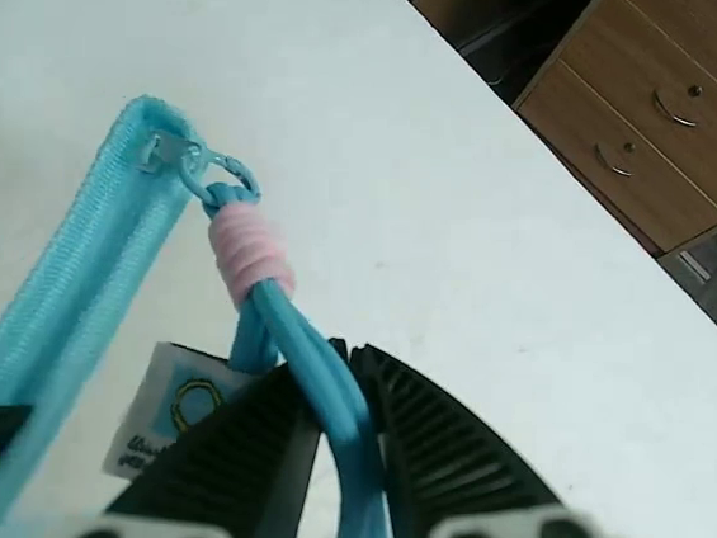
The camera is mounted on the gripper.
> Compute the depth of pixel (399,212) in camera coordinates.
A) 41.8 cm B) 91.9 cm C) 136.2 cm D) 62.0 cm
A
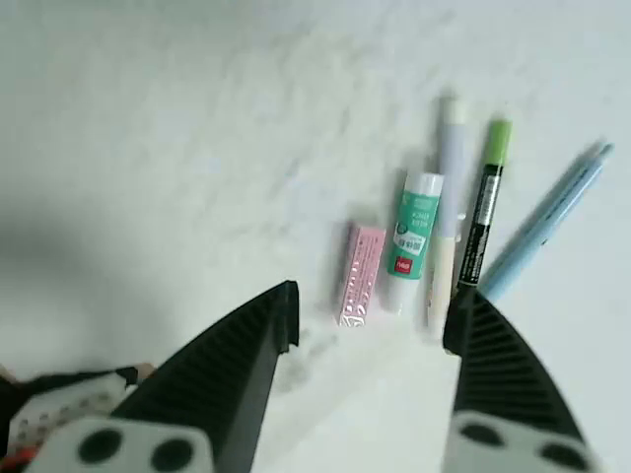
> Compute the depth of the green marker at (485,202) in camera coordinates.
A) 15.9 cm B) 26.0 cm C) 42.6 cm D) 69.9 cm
B
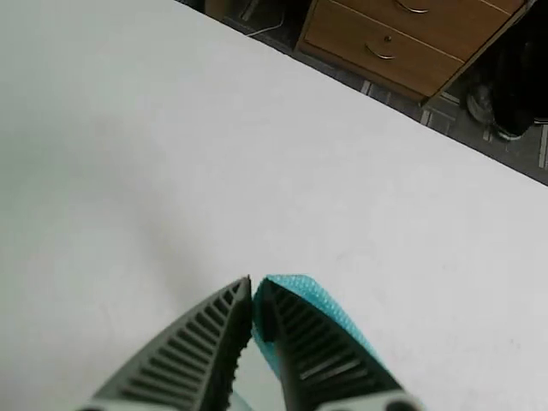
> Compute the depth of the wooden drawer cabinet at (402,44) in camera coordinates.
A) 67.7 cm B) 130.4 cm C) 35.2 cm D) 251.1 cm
B
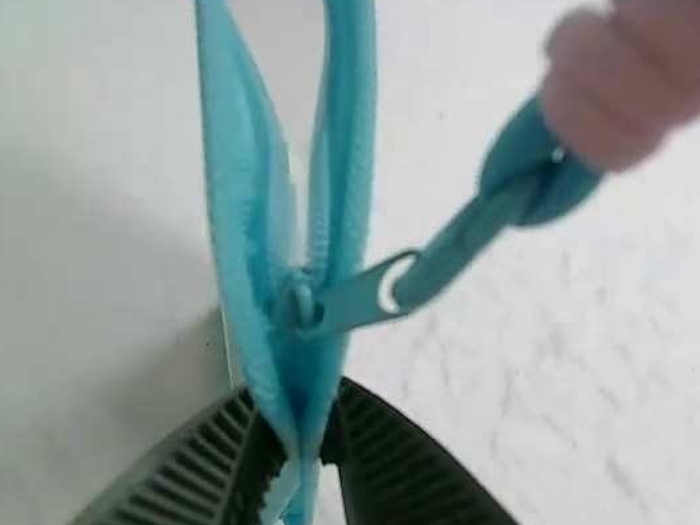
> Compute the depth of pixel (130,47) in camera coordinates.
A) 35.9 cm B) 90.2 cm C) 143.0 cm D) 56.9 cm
A
